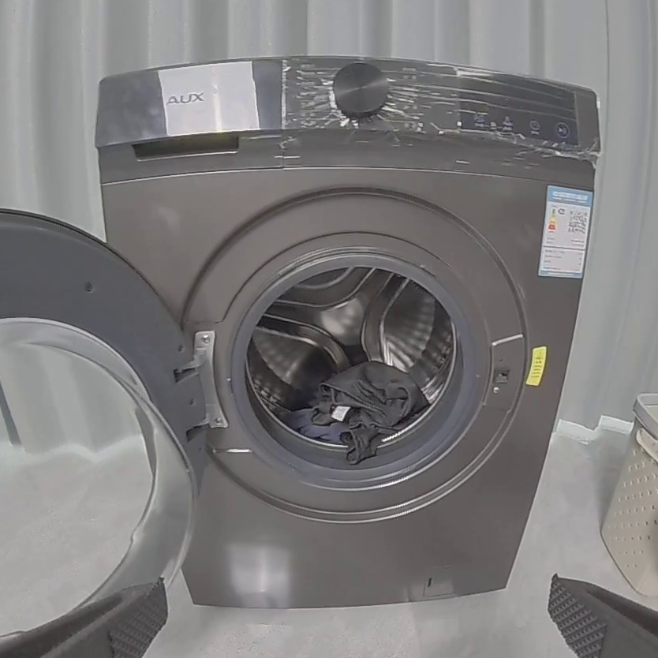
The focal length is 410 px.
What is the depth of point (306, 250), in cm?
45.9
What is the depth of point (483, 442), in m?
0.573
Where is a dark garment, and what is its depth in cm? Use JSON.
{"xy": [373, 395], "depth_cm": 67.7}
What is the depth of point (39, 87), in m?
0.720
